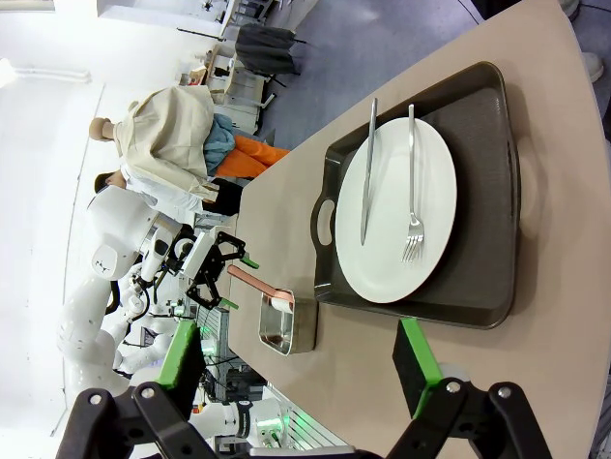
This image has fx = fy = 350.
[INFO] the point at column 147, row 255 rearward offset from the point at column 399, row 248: 0.11 metres.
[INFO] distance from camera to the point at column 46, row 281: 3.75 metres.
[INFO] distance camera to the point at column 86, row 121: 4.10 metres.
